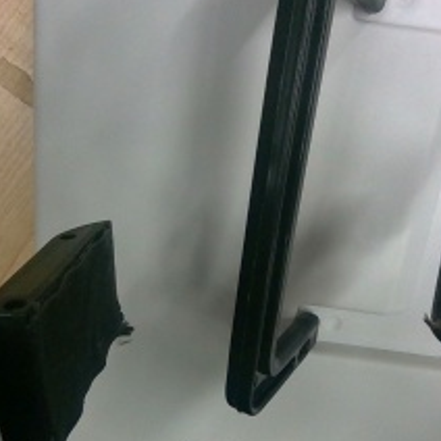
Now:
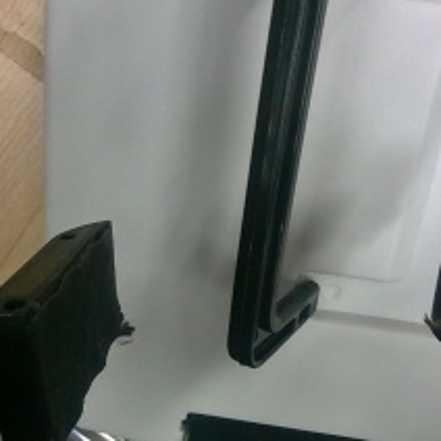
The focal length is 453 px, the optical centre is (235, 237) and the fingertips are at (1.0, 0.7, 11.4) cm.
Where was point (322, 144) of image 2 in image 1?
[327, 152]
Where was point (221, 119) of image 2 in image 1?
[219, 143]
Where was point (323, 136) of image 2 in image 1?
[328, 146]
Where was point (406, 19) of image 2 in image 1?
[408, 46]
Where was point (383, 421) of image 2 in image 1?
out of view
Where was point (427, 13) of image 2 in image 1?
[429, 41]
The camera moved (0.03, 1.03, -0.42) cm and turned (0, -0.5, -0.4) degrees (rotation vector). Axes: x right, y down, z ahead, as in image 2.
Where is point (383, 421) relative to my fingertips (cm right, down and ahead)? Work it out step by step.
In image 1: out of view, so can't triangulate
Depth by eye ≈ 16.2 cm
Right of the camera = (x - centre x) × depth / focal length = (383 - 235) × 16.2 / 453 = 5.3 cm
Down from the camera = (y - centre y) × depth / focal length = (421 - 237) × 16.2 / 453 = 6.6 cm
From the fingertips = (right, down, depth) - fingertips = (5.3, 6.6, 16.2) - (1.0, 0.7, 11.4) = (4.3, 5.9, 4.8) cm
Between the fingers? no
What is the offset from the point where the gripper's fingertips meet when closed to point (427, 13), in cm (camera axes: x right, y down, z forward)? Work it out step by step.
In image 1: (429, 41)
Lens distortion: small
With the camera's turn undone = (429, 41) rotated by (0, 0.5, 0.4) degrees = (435, 42)
Parallax in y = 42 - 13 = 29 px
Pixels from centre = 42 - 237 = -195 px
Depth = (focal length × move down - pixels from centre × move ahead) / parallax = (453 × 1.03 - (-195) × (-0.42)) / 29 = (466.59 - 81.9) / 29 = 384.69 / 29 = 13.3 cm
Right of the camera = (x - centre x) × depth / focal length = (427 - 235) × 13.3 / 453 = 5.6 cm
Down from the camera = (y - centre y) × depth / focal length = (13 - 237) × 13.3 / 453 = -6.6 cm
From the fingertips = (right, down, depth) - fingertips = (5.6, -6.6, 13.3) - (1.0, 0.7, 11.4) = (4.6, -7.3, 1.9) cm
Between the fingers? no
